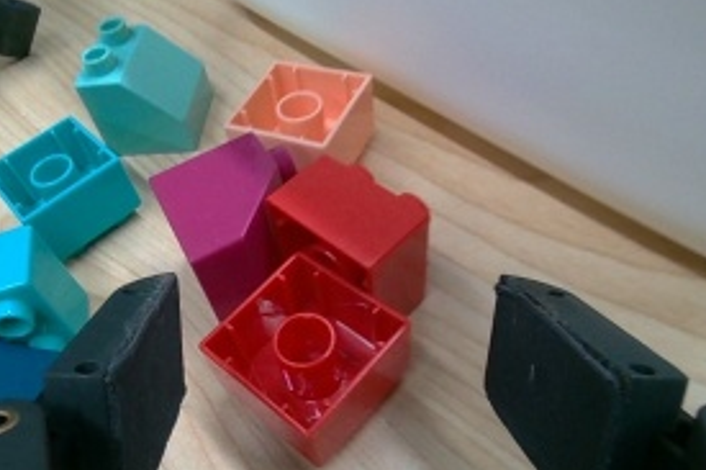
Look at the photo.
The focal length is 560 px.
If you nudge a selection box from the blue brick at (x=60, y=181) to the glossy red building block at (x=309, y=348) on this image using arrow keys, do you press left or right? right
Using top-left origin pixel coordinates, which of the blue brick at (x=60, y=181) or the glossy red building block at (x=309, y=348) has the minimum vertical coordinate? the blue brick
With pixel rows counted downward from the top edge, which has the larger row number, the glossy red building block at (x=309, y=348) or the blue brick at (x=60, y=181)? the glossy red building block
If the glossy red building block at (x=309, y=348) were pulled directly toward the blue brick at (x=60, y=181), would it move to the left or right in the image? left
